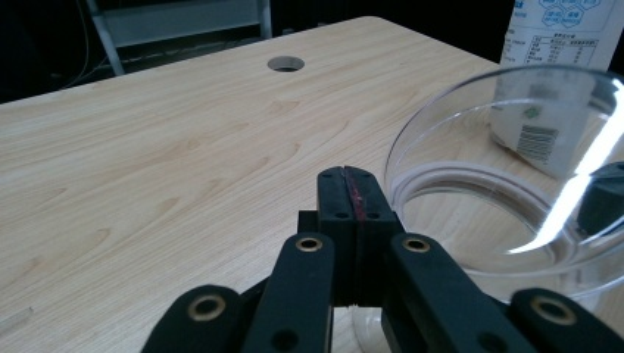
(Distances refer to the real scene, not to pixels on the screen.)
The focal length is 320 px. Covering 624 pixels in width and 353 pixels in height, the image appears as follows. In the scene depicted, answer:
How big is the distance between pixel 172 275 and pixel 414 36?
501 millimetres

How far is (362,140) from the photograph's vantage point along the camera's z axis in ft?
1.024

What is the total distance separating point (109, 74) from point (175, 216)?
1.611 meters

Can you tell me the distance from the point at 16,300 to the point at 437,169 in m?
0.246

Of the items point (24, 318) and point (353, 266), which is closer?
point (353, 266)

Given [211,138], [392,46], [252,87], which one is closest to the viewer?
[211,138]

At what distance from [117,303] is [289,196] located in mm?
133

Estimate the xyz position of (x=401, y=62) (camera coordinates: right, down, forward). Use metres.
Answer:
(0.123, -0.159, 0.444)

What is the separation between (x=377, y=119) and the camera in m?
0.338

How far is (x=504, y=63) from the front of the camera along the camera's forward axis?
26.6cm

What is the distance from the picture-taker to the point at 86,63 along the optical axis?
142.2 cm

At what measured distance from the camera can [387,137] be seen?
318 millimetres

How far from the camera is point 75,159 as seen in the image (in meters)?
0.277

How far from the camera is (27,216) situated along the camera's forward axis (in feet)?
0.759

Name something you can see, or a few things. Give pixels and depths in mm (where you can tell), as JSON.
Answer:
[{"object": "curved lid", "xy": [508, 169]}, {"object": "carton", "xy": [559, 44], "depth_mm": 231}]

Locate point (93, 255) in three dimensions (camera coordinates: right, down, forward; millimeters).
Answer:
(-146, 52, 211)

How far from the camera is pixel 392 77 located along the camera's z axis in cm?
41.1

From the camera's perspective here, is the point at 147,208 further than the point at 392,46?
No
